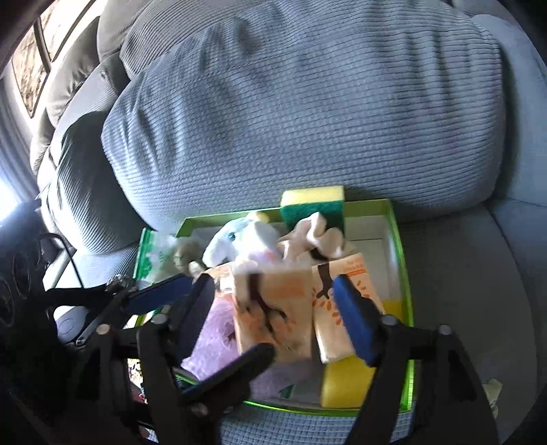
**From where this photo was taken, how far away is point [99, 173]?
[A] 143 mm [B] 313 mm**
B

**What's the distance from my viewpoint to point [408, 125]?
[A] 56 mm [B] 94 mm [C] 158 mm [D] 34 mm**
C

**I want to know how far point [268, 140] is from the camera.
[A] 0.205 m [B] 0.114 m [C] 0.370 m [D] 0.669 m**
A

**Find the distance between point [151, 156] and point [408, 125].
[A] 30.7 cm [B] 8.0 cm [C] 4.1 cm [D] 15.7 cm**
A

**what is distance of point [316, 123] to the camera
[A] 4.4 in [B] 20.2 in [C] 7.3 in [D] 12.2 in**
C

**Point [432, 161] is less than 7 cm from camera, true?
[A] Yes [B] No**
B

